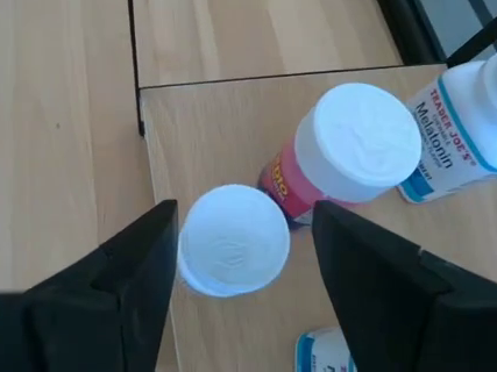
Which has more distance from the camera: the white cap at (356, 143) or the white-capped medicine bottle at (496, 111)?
The white-capped medicine bottle is the more distant one.
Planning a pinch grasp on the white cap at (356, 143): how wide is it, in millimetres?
Close to 39 mm.
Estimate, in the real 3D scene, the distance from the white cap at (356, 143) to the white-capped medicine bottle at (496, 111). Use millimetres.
That's roughly 67 mm.
